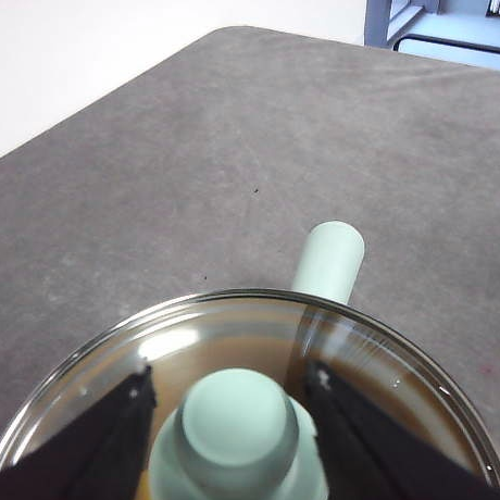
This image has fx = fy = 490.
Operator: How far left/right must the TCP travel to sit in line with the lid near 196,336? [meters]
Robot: left: 0.016
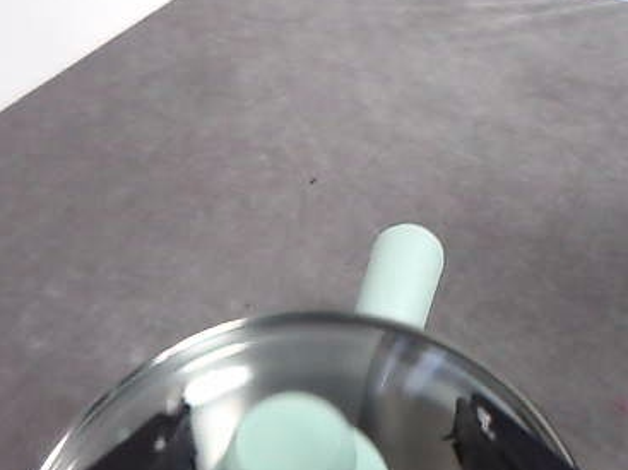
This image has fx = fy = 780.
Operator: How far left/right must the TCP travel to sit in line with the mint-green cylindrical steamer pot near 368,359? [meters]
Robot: right: 0.014
